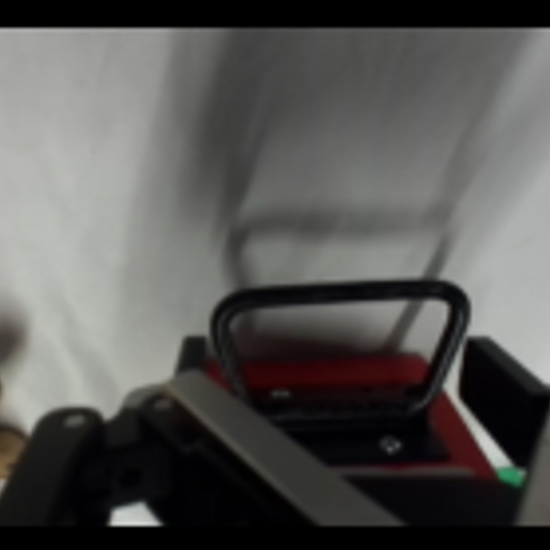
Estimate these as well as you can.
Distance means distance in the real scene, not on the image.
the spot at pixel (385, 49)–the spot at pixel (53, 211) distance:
14.2 centimeters
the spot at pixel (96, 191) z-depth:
18.8 centimeters
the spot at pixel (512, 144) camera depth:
20.1 centimeters
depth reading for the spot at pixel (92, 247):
20.0 centimeters
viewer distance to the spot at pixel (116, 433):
10.2 centimeters
